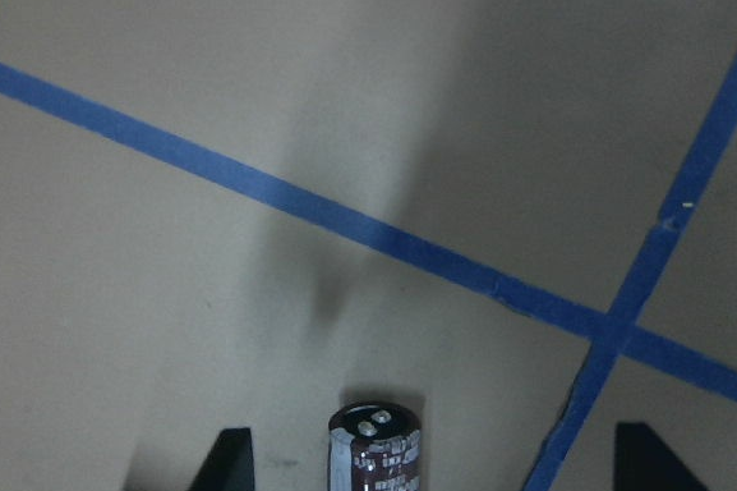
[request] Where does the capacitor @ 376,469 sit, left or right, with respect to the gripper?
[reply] left
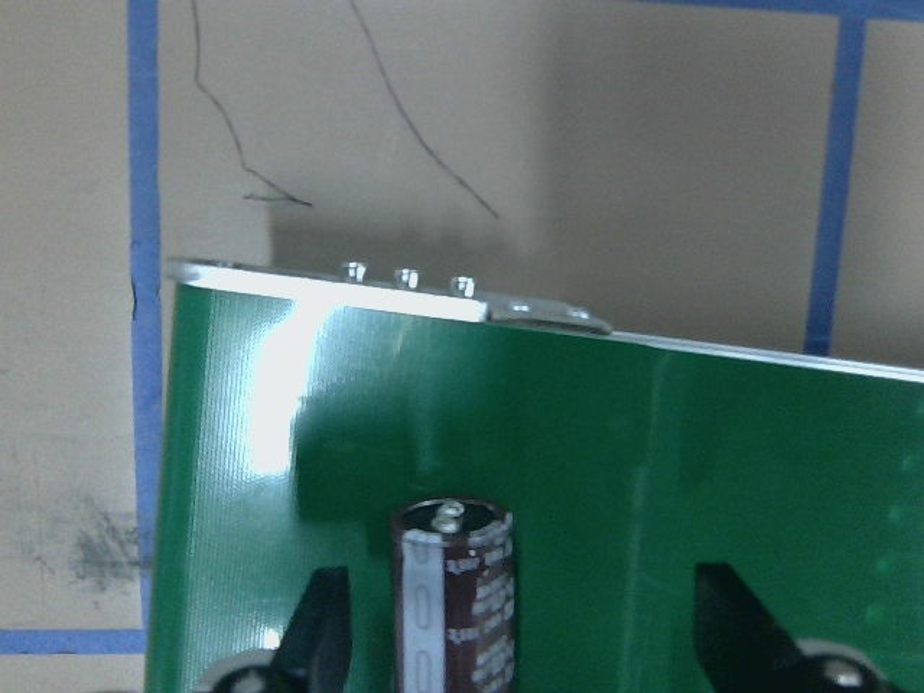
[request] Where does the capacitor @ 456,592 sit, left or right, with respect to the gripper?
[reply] left
